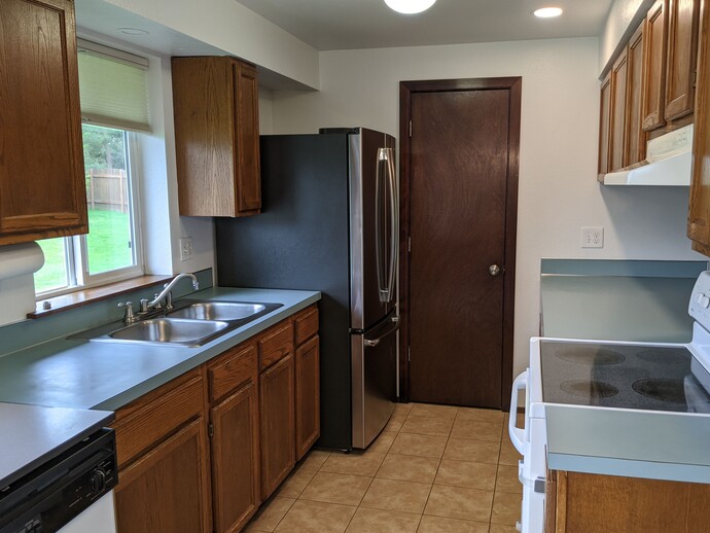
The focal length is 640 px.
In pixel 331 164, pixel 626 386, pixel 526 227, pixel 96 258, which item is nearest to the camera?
pixel 626 386

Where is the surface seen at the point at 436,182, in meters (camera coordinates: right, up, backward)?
(0.51, 0.53, -4.00)

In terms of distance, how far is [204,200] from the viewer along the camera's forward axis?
3124 mm

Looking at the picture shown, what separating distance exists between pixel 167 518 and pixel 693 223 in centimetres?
175

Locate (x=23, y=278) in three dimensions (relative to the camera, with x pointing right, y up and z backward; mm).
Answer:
(-1122, -40, -2192)

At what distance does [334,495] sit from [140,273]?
4.59 ft

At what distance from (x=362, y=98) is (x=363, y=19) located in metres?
0.82

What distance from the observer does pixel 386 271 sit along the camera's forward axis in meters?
3.62

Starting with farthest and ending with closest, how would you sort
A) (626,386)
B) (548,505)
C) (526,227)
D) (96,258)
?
(526,227) → (96,258) → (626,386) → (548,505)

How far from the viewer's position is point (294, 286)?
11.2 ft

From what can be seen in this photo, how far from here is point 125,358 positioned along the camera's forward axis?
209cm

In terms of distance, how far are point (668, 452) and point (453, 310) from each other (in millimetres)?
2780

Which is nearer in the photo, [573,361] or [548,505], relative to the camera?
[548,505]

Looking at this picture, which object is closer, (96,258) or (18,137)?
(18,137)

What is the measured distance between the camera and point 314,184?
3321 millimetres

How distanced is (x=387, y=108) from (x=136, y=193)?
1.72 metres

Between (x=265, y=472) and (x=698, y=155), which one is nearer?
(x=698, y=155)

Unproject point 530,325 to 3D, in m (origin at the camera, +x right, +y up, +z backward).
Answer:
(1.10, -0.37, -3.97)

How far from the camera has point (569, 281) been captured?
3579mm

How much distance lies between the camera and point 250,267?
11.4 feet

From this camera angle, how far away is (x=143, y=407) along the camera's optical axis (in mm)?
1884

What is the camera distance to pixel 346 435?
346 cm

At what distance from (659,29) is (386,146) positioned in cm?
173
